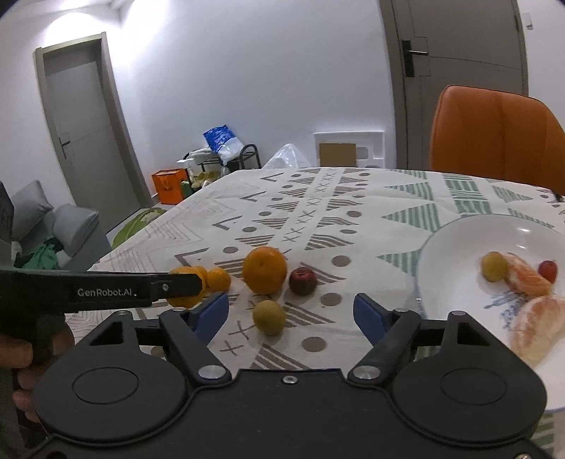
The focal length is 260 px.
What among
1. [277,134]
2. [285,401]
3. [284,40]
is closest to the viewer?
[285,401]

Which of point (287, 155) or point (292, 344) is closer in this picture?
point (292, 344)

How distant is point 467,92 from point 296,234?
0.614 meters

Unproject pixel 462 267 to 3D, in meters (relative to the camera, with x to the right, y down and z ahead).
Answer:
(0.155, 0.031, 0.200)

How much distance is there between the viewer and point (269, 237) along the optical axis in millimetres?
311

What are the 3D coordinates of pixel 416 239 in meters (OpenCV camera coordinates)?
(0.135, 0.007, 0.259)

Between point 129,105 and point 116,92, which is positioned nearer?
point 116,92

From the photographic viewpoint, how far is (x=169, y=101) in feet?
6.473

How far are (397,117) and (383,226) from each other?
139.5 centimetres

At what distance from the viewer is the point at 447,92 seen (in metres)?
0.510

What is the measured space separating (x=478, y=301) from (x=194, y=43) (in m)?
2.285

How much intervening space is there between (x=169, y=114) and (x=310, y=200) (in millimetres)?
2276

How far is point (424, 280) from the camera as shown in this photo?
17.1 cm

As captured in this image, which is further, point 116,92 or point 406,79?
point 116,92

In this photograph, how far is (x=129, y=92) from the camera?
2029mm

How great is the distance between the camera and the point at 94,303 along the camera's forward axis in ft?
0.352

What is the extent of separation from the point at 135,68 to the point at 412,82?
8.054 feet

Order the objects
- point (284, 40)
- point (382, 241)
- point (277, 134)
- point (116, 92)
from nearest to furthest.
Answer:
point (382, 241) → point (284, 40) → point (277, 134) → point (116, 92)

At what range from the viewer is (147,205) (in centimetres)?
256.8

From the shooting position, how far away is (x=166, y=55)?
67.51 inches

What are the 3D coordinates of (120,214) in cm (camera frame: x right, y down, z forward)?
(-179.5, -20.3, 236.9)

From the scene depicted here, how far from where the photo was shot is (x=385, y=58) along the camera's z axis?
3.972 feet

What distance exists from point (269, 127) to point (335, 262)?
172.5 centimetres
